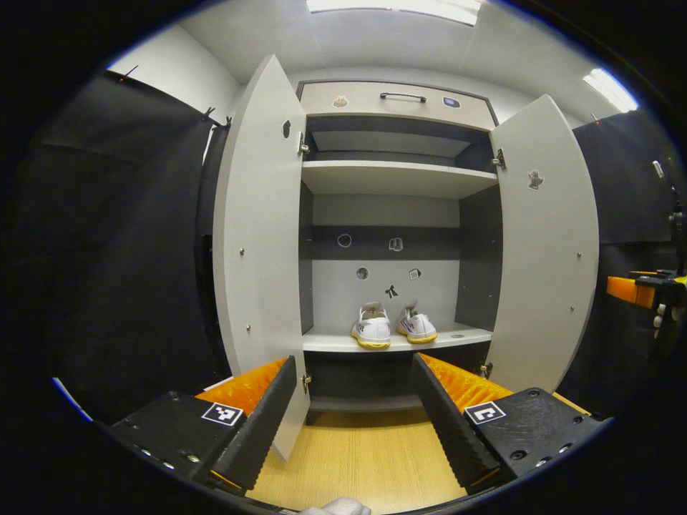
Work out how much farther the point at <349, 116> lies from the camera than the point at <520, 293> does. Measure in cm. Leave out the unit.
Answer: 7.8
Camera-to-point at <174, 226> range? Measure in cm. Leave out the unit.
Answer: 69.9
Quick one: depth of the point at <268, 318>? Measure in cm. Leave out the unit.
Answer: 28.8
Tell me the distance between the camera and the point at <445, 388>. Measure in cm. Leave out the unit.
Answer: 9.3
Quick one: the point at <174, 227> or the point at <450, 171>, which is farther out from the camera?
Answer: point at <174, 227>
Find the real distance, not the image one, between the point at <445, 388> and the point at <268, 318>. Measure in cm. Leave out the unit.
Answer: 24.9
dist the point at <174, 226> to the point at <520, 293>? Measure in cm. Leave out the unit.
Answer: 107.6
